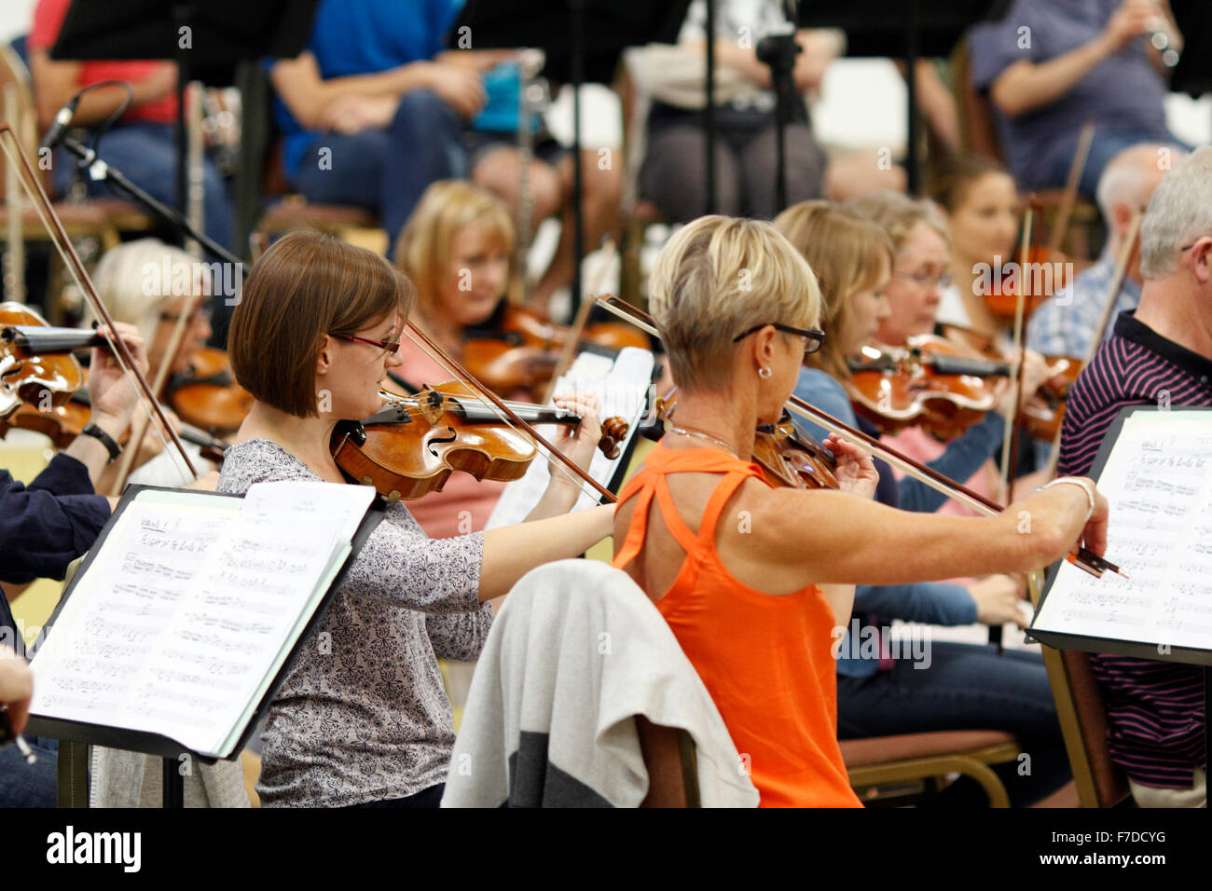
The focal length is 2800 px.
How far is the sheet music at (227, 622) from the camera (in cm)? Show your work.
Opposite edges: (30, 732), (374, 491)
True size across the line of sight ≈ 41.7 cm
Size in pixels = √((374 - 30)² + (732 - 491)²) = 420 px
Depth = focal length × true size / size in pixels = 2800 × 41.7 / 420 = 278.0 cm
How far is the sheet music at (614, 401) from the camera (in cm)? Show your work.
Opposite edges: (651, 352), (486, 528)
True size across the line of sight ≈ 34.3 cm
Size in pixels = √((651 - 486)² + (528 - 352)²) = 241 px
Depth = focal length × true size / size in pixels = 2800 × 34.3 / 241 = 398.5 cm
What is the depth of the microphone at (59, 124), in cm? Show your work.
Opposite edges: (78, 94), (44, 155)
True size across the line of sight ≈ 13.4 cm
Size in pixels = √((78 - 44)² + (155 - 94)²) = 70 px
Depth = focal length × true size / size in pixels = 2800 × 13.4 / 70 = 536.0 cm
